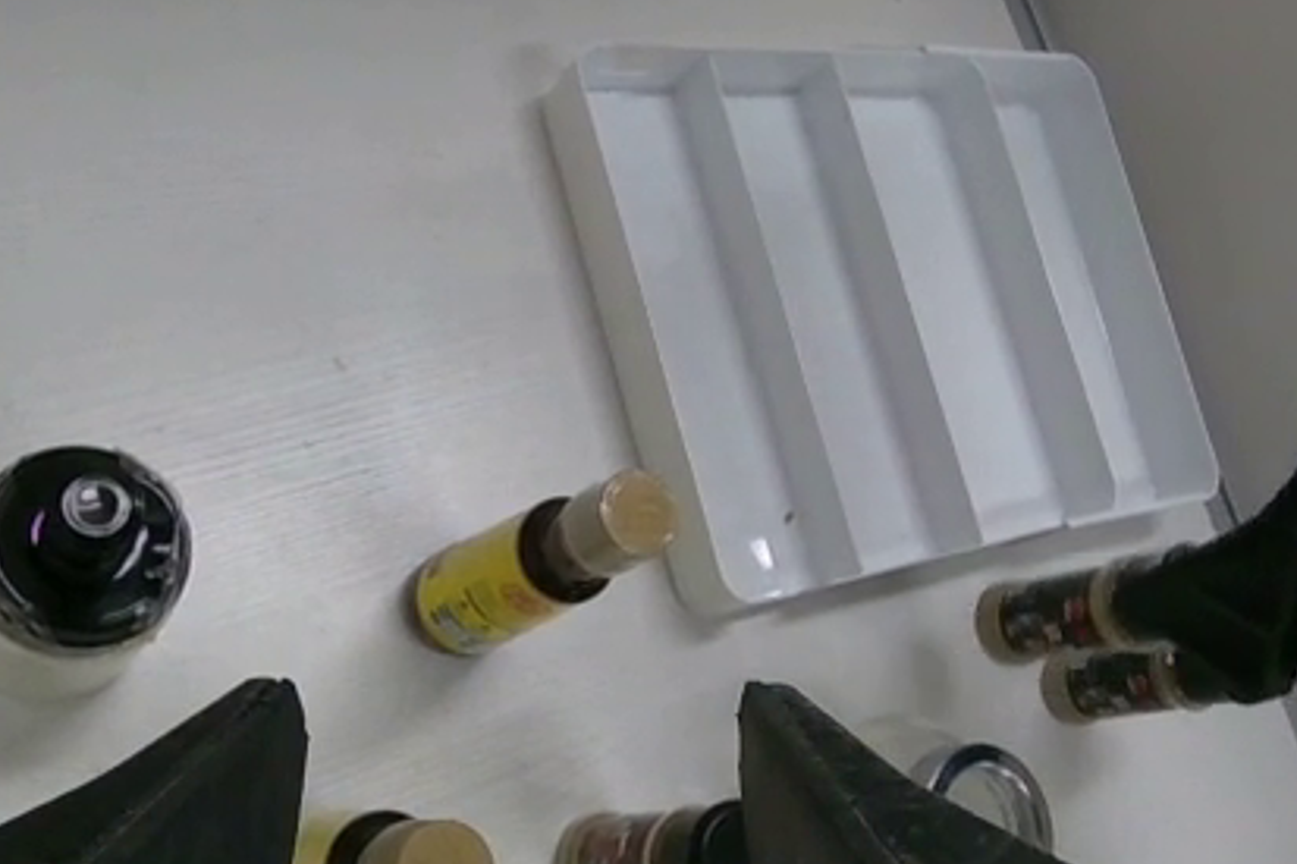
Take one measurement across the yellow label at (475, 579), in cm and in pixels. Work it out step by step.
Physical span ≈ 3.7 cm
Edge pixels: (458, 546), (505, 638)
Apparent span = √((505 - 458)² + (638 - 546)²) = 103 px
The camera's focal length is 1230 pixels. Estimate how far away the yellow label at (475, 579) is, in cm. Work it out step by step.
Depth = focal length · physical span / apparent span = 1230 · 3.7 / 103 = 44.2 cm
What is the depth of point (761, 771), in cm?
13.2
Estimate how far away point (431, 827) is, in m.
0.321
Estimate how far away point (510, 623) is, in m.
0.440
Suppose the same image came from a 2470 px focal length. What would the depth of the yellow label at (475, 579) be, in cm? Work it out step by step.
Depth = focal length · physical span / apparent span = 2470 · 3.7 / 103 = 88.7 cm
